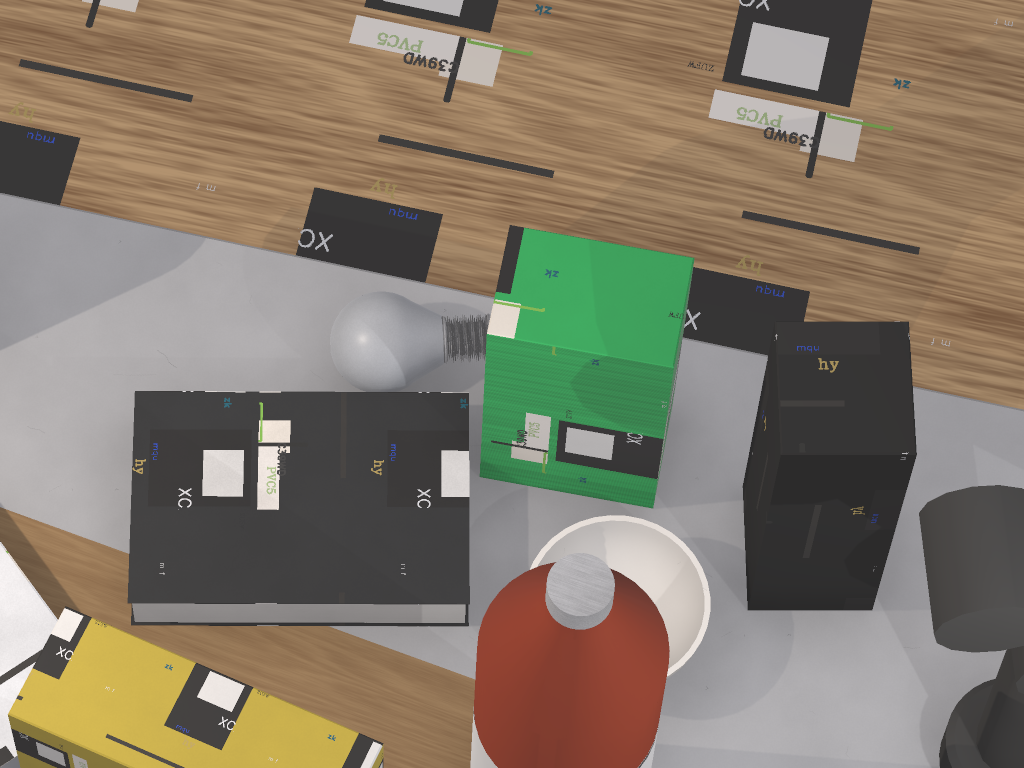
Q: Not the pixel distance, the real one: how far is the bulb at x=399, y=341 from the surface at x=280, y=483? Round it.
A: Around 0.1m.
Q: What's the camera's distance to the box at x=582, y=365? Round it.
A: Around 2.0m.
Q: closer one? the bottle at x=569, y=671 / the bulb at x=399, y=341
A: The bottle.
